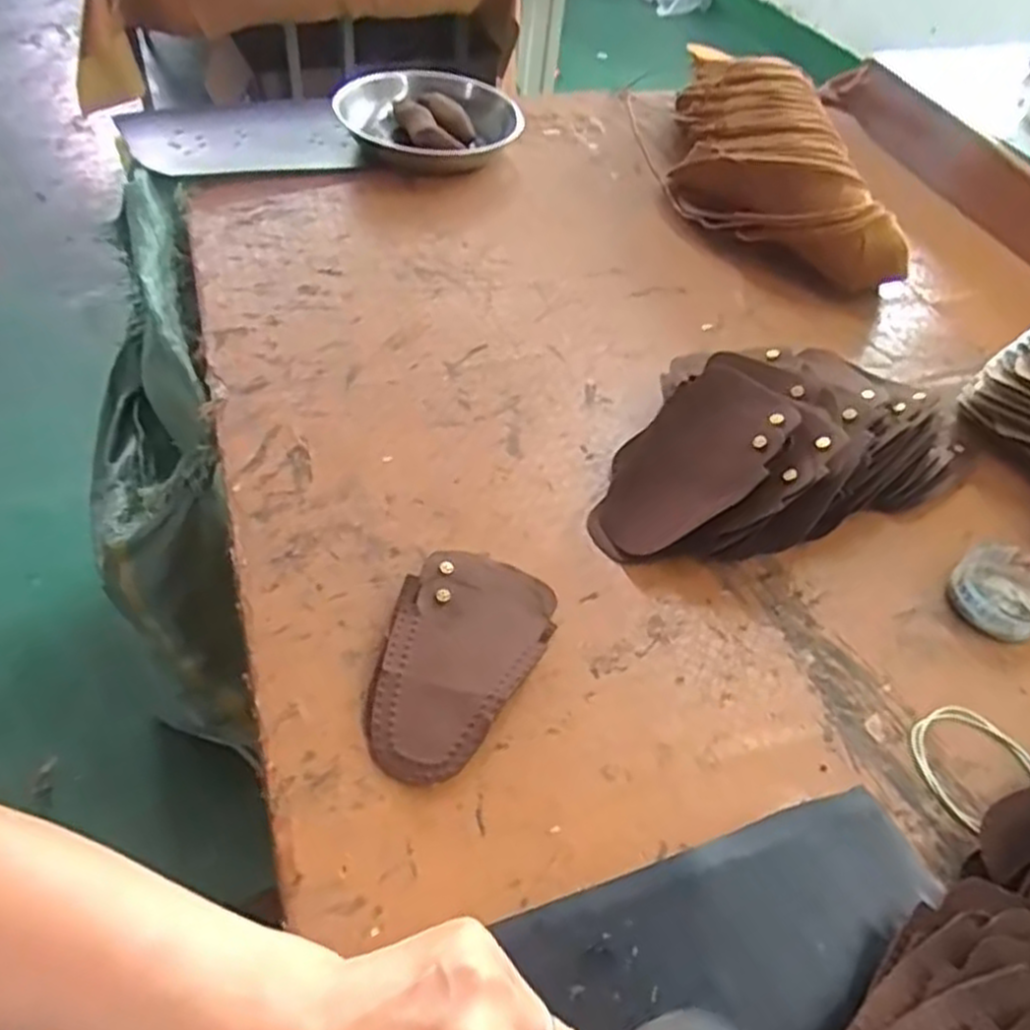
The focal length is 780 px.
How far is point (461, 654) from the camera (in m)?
0.46
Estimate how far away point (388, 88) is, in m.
0.87
